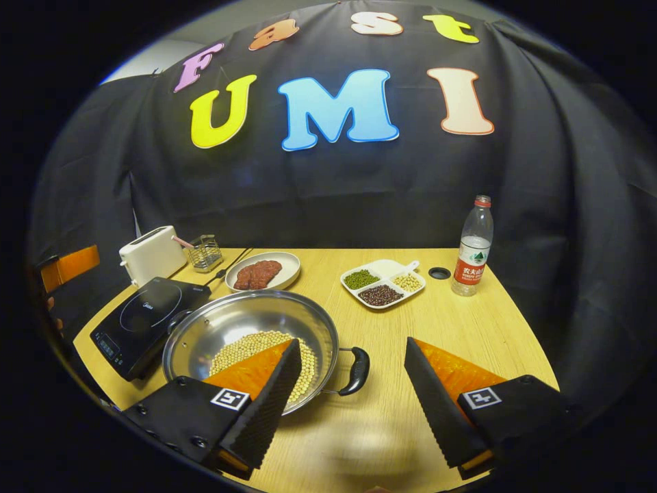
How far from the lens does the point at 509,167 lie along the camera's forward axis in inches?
17.70

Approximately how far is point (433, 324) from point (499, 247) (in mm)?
451

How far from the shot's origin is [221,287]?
55.6cm

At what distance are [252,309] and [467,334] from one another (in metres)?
0.390

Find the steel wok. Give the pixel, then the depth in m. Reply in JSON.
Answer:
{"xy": [235, 329], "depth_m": 0.353}

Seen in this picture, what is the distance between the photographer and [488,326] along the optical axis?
0.290 m

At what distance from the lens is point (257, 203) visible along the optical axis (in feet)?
2.430

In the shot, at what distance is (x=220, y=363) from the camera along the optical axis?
0.931 ft

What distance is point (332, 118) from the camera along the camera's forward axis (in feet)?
1.827

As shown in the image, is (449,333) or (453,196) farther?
(453,196)

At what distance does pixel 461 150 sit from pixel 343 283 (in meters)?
0.534

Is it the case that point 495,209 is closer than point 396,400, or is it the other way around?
point 396,400

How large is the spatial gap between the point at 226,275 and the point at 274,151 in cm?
45.7

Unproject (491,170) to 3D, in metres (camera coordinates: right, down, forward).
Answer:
(0.470, -0.264, 0.481)

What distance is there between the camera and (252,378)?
0.292 ft

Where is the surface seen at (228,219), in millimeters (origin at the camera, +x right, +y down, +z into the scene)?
(-394, -121, 798)

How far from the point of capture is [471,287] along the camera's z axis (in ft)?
1.225

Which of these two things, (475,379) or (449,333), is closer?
(475,379)

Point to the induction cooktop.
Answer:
(146, 322)
